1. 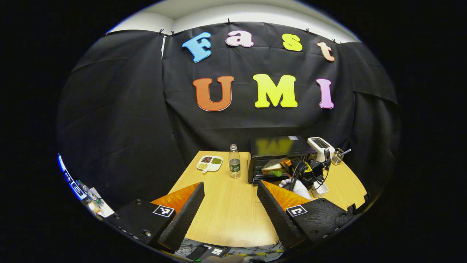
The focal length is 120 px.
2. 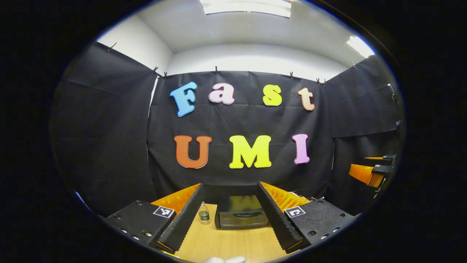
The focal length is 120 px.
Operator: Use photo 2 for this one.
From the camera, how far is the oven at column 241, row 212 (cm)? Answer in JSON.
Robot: {"result_cm": 43.2}
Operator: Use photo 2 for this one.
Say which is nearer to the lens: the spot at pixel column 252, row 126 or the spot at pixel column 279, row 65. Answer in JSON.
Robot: {"result": "spot at pixel column 252, row 126"}
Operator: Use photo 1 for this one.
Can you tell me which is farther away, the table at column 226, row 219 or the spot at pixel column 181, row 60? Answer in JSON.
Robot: {"result": "spot at pixel column 181, row 60"}
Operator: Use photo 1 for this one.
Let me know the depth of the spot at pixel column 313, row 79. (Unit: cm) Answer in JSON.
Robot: {"result_cm": 69.1}
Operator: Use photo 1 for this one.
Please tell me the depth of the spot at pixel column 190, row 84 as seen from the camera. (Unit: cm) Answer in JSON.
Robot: {"result_cm": 78.4}
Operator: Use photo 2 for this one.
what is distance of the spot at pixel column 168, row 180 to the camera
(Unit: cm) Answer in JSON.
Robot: {"result_cm": 80.2}
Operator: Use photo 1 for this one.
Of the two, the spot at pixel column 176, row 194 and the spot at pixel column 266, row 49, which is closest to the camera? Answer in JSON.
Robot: {"result": "spot at pixel column 176, row 194"}
